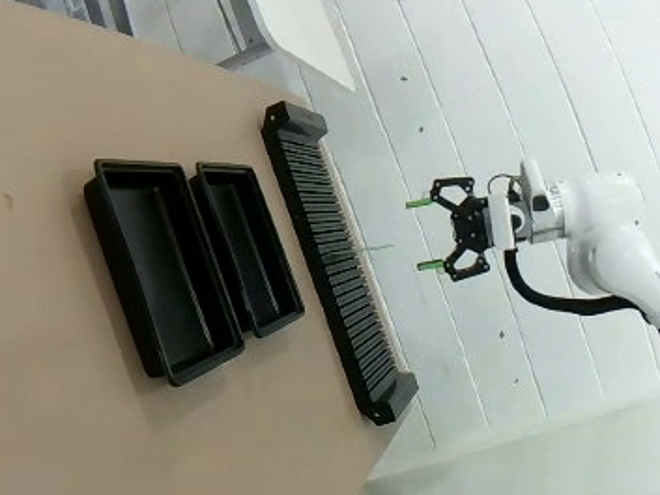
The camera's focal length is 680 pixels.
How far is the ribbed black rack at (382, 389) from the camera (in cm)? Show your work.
True size ≈ 47.4 cm
Edge pixels: (283, 101), (395, 418)
Size in the image = √((395 − 283)² + (418 − 101)²) = 336 px
Depth = focal length × true size / size in the image = 680 × 47.4 / 336 = 95.9 cm
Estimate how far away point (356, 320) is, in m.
0.973
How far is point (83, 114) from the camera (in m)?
0.537
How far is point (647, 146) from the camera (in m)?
1.818
